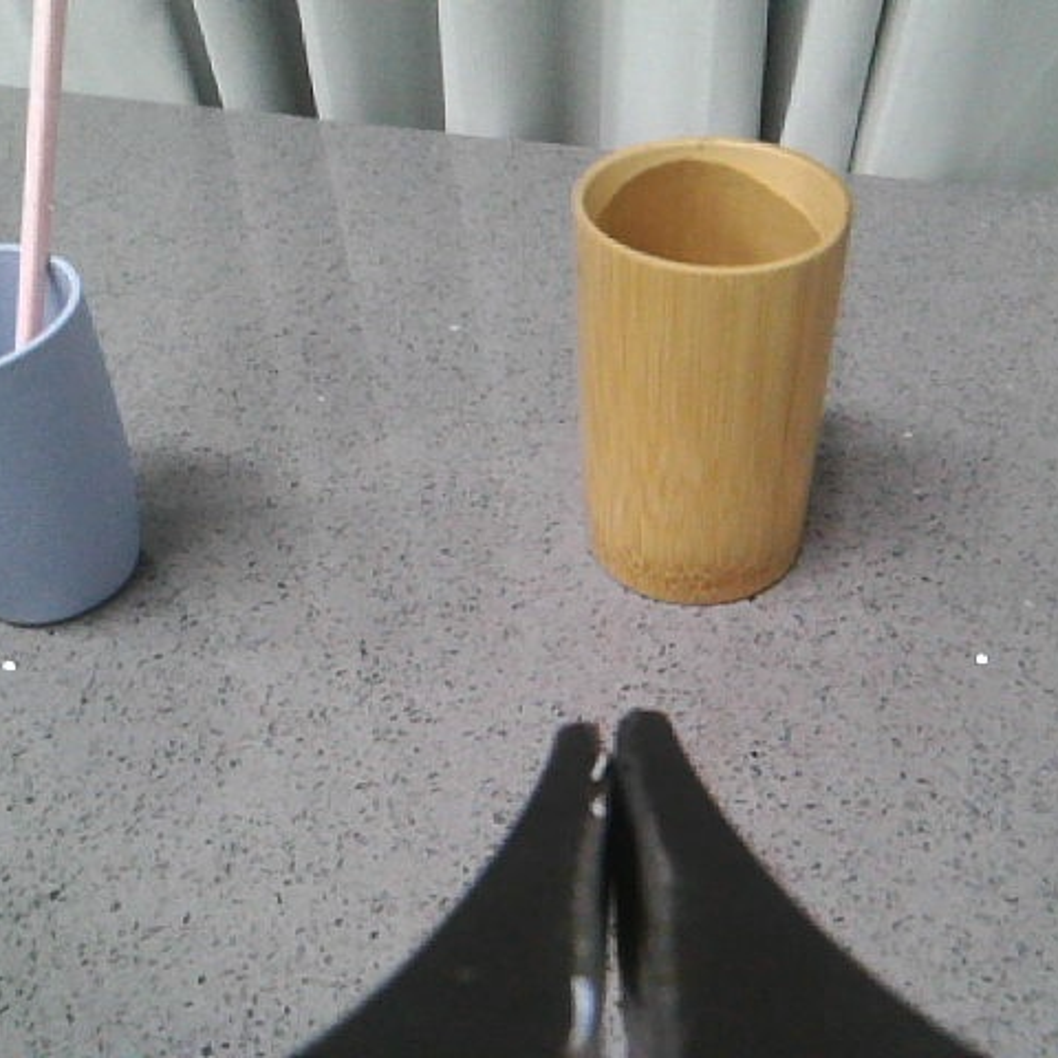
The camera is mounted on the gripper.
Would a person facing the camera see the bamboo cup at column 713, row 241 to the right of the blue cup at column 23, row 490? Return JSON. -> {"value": "no"}
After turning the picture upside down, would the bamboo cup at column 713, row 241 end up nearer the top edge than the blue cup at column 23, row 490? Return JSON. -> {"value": "no"}
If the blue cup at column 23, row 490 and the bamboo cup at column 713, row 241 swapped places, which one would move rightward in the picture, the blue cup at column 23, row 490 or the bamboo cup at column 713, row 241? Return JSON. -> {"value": "the blue cup"}
